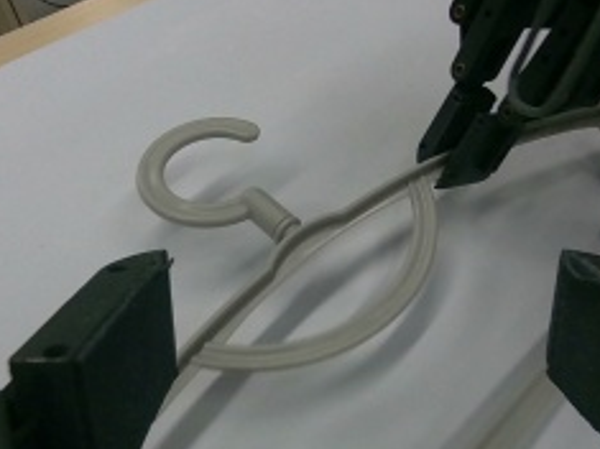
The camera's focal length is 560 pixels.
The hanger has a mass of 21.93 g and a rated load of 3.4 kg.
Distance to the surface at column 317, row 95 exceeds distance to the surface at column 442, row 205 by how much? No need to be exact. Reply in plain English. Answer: The additional distance from the camera to the surface at column 317, row 95, beyond the surface at column 442, row 205, is 7 centimeters.
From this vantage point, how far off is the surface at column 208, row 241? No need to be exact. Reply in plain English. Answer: Seen from the camera, the surface at column 208, row 241 lies at a depth of 26 centimeters.
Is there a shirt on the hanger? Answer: No, it's bare
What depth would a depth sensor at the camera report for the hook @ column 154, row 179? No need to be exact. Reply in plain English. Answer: Relative to the camera, the hook @ column 154, row 179 sits at a depth of 27 centimeters.
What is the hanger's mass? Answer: The hanger's mass is 21.93 g.
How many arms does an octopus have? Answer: Eight
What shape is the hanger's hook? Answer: Curved, like a C
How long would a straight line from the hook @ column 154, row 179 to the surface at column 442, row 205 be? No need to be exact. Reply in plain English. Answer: The segment joining the hook @ column 154, row 179 and the surface at column 442, row 205 has a length of 14 centimeters.
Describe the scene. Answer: A light grey clothes hanger is seen over a plain white surface. A dark gripper at the upper right is holding or touching it, and more dark gripper parts show at the left and right edges.
